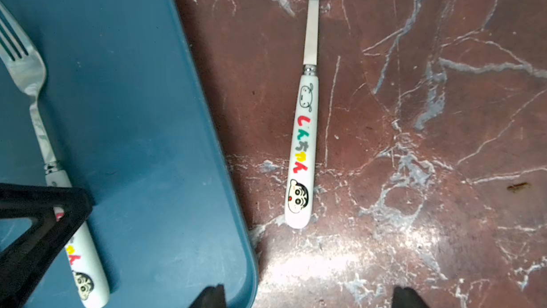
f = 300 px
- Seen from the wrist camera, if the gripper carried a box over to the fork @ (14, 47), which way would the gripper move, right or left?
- Left
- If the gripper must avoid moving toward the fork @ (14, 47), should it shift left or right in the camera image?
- Right
